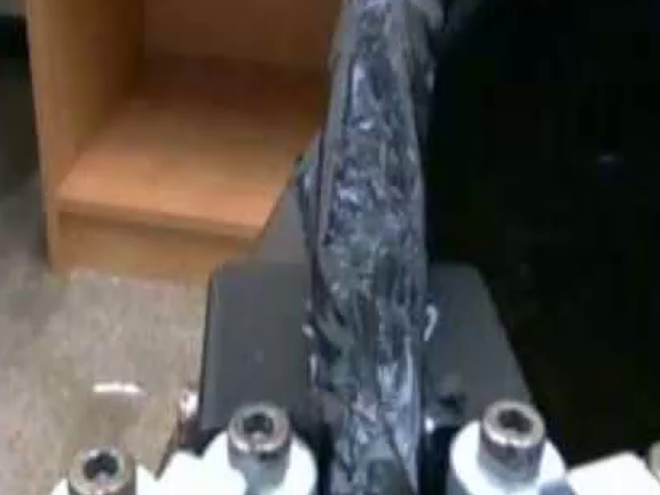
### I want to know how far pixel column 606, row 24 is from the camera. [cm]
19.3 centimetres

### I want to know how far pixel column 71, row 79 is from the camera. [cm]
75.3 centimetres

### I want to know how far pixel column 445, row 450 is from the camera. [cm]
9.9 centimetres

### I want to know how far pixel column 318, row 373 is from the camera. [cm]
10.0 centimetres

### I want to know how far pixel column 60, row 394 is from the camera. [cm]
67.1 centimetres

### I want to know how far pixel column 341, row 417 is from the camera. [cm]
9.6 centimetres

